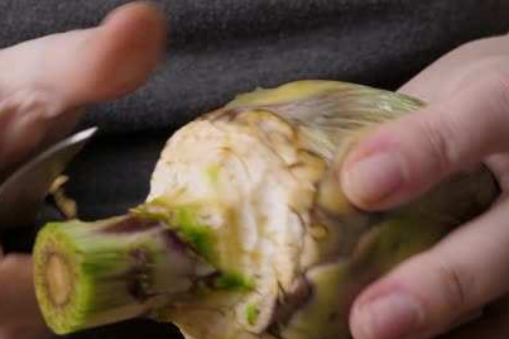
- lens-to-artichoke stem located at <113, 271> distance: 36.6 cm
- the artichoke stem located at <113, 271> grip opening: 2.8 cm
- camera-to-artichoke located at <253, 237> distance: 38.5 cm
